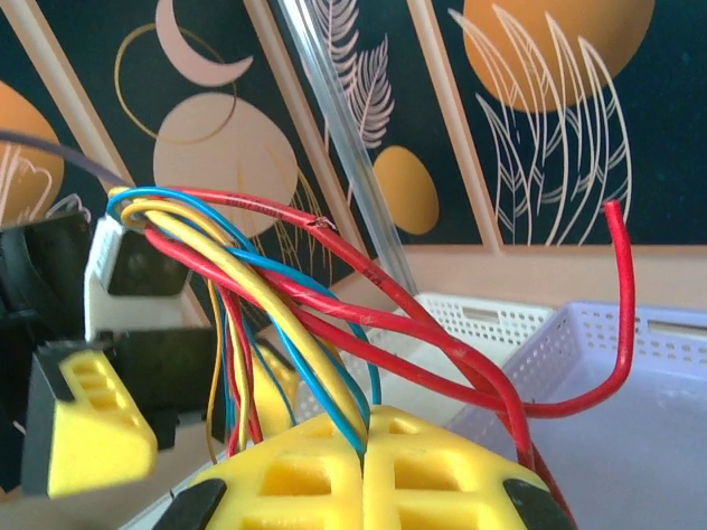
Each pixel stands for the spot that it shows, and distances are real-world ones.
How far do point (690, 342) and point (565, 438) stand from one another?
0.168 meters

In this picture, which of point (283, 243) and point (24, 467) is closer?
point (24, 467)

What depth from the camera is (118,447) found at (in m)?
0.158

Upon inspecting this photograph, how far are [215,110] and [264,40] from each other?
16.3 cm

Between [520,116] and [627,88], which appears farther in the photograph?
[520,116]

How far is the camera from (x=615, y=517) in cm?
37.8

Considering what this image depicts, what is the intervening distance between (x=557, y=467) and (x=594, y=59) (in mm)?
451

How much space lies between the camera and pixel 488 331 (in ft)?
2.176

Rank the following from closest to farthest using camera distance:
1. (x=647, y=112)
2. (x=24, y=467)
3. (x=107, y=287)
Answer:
(x=24, y=467) < (x=107, y=287) < (x=647, y=112)

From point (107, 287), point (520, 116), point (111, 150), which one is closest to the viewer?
point (107, 287)

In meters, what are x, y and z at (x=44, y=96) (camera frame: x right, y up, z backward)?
(-0.432, 0.235, -0.613)

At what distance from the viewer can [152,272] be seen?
232 millimetres

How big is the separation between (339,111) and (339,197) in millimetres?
166

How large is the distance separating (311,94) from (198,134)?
238 mm

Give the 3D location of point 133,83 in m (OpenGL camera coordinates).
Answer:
(-0.337, 0.279, -0.674)

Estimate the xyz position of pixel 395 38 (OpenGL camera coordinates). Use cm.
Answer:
(6.7, 35.9, -70.1)

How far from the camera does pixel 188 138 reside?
72.7 cm

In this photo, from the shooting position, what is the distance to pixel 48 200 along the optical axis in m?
0.615

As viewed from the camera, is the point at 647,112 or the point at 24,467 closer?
the point at 24,467

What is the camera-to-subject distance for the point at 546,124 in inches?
22.92

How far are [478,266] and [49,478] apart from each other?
0.733 meters

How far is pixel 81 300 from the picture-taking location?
0.887ft

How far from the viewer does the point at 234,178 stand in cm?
77.6
